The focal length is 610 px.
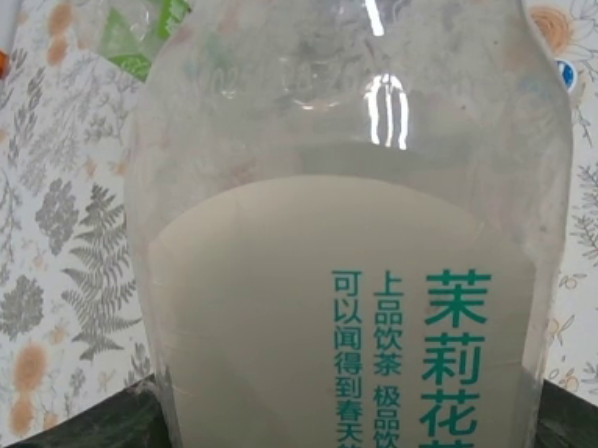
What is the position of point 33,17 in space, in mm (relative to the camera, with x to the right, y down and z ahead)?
(-284, -221, 693)

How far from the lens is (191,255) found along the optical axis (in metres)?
0.071

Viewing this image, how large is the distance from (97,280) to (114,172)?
97 mm

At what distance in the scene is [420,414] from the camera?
70mm

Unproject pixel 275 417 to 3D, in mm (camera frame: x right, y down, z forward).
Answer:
(-3, 24, 74)

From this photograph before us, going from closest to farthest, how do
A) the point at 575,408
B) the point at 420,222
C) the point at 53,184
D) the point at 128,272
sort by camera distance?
the point at 420,222, the point at 575,408, the point at 128,272, the point at 53,184

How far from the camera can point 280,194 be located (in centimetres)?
6.6

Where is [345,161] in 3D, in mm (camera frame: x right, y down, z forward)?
(5, -7, 65)

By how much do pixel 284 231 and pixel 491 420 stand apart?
0.034 metres

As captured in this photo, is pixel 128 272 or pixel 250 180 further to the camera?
pixel 128 272

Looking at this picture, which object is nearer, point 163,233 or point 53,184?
point 163,233

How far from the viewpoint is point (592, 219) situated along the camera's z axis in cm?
33.8

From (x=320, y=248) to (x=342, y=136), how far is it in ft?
0.040

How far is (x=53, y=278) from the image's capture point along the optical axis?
0.560 meters

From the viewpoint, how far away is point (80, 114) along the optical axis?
60.4 centimetres

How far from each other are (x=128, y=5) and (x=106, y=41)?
31mm

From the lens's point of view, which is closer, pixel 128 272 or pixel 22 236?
pixel 128 272

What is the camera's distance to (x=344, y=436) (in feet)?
0.239

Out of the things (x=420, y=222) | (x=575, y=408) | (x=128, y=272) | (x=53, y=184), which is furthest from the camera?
(x=53, y=184)

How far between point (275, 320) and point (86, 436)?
3.3cm

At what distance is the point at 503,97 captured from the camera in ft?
0.224

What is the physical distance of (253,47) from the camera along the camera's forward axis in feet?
0.229

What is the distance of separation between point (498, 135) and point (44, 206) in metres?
0.588
